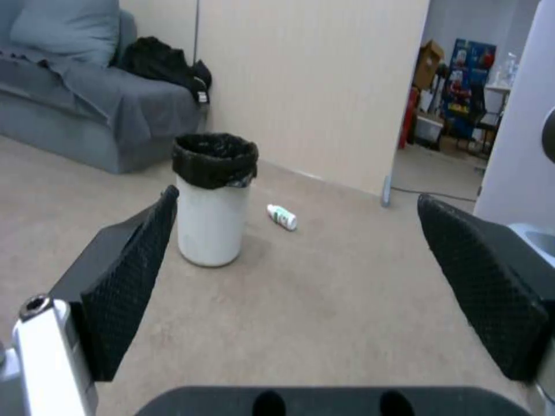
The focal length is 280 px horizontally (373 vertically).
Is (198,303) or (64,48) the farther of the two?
(64,48)

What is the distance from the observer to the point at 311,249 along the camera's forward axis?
3.373 feet

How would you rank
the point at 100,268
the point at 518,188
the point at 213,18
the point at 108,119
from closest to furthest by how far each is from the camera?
the point at 100,268 < the point at 108,119 < the point at 518,188 < the point at 213,18

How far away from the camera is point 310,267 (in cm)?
93.2

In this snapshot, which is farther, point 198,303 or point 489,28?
point 489,28

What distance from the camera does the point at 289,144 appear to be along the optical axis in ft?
5.854

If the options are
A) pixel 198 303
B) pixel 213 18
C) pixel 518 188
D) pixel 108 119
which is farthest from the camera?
pixel 213 18

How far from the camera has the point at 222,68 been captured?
1.782 metres

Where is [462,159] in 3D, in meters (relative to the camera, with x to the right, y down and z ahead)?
(2.571, -0.516, 3.894)

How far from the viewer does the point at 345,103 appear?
165.4 cm

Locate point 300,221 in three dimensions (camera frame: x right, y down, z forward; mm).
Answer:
(94, 42, 1208)

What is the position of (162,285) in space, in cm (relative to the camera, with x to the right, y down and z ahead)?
(-29.9, 14.9, 72.9)

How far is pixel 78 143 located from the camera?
1.234 metres

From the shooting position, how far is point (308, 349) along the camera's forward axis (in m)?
0.644

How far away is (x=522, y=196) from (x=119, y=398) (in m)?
1.787

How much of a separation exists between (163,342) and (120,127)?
32.73 inches

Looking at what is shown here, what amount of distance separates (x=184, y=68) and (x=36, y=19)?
2.766ft

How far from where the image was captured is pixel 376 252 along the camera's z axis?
109.8cm

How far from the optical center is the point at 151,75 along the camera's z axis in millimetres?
1586

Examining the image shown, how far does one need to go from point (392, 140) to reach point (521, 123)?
0.585 meters

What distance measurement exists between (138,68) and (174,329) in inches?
55.10

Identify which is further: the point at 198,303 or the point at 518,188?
the point at 518,188

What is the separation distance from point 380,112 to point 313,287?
108.9 cm
